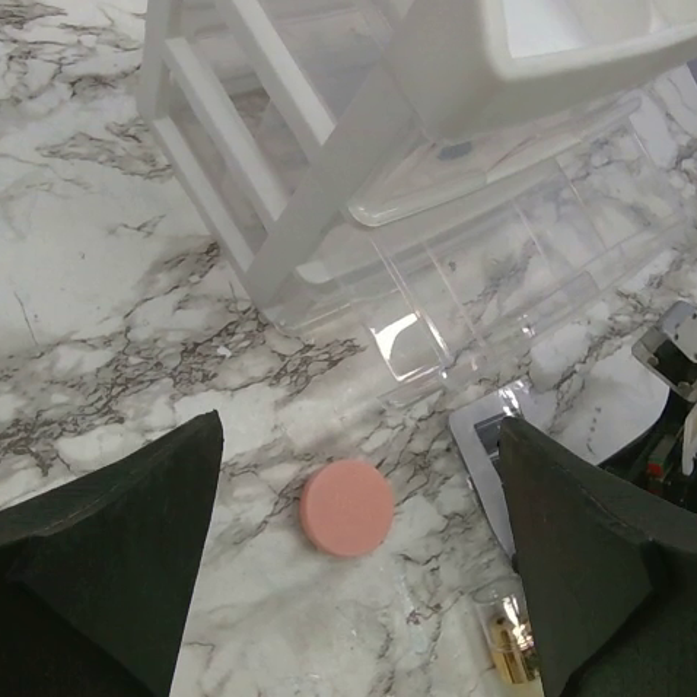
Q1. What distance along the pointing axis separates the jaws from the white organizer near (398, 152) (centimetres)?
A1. Roughly 11 centimetres

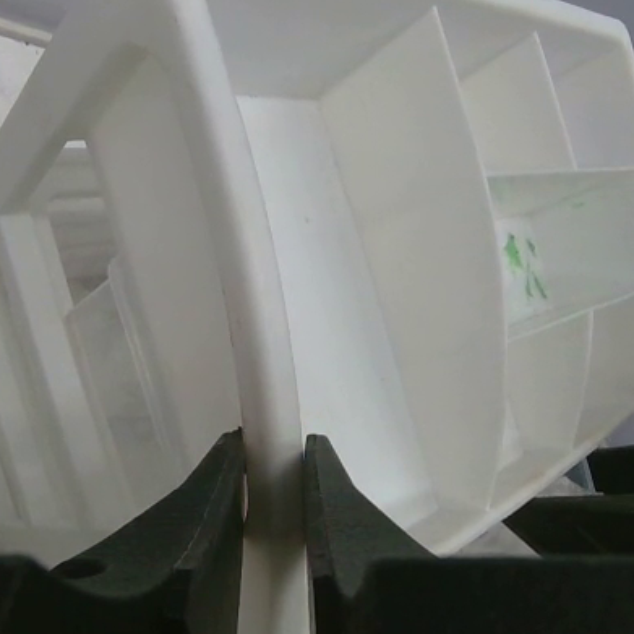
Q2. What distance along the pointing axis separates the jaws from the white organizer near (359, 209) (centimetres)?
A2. Roughly 11 centimetres

